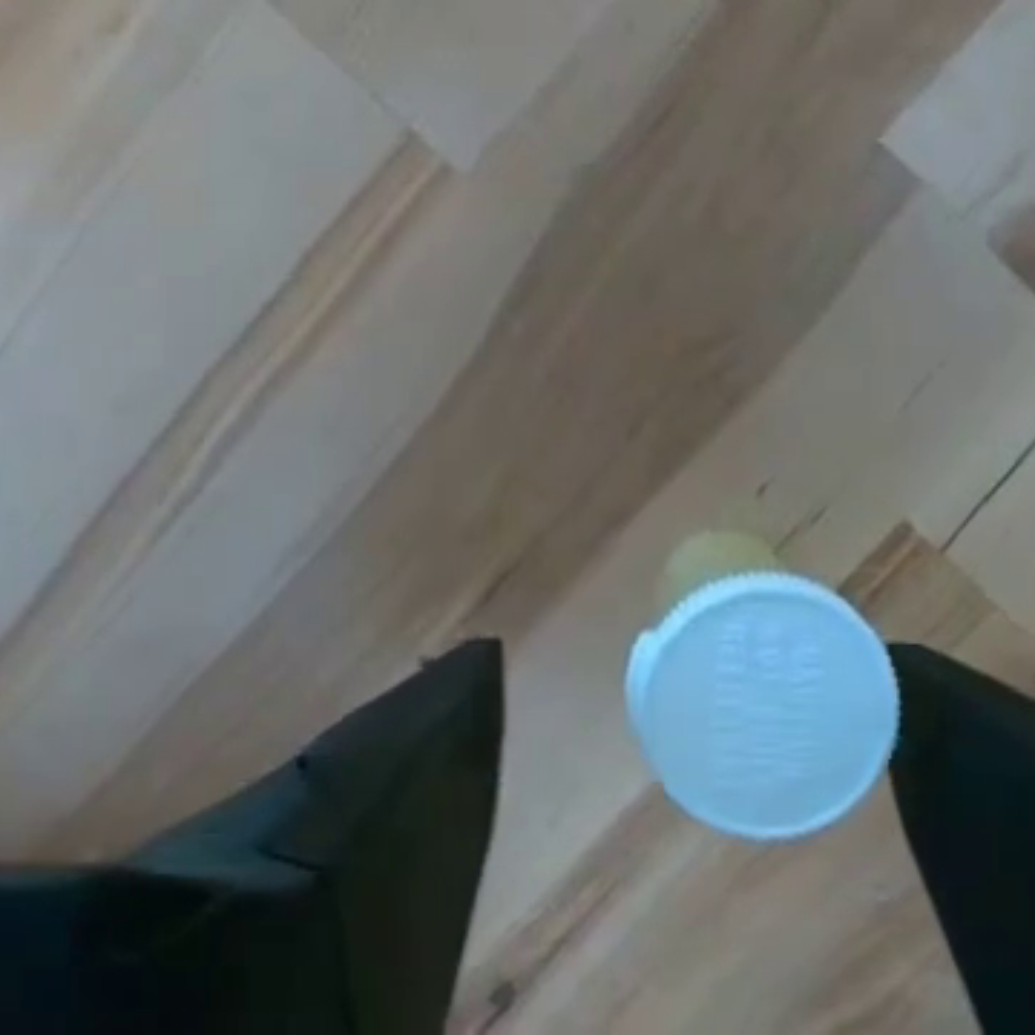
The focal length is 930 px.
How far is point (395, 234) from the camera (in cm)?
14.4
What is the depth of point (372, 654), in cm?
15.3
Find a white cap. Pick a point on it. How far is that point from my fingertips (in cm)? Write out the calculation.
Where the fingertips would meet: pixel (710, 688), depth ≈ 11.0 cm
White cap: pixel (763, 688), depth ≈ 9.1 cm
Forward = object depth - fingertip depth = 9.1 - 11.0 = -1.9 cm
Right of the fingertips ≈ 0.3 cm
Down from the fingertips ≈ -0.3 cm
Straight-line distance = √(forward² + right² + down²) = √((-1.9)² + 0.3² + (-0.3)²) = 1.9 cm
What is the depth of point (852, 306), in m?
0.144
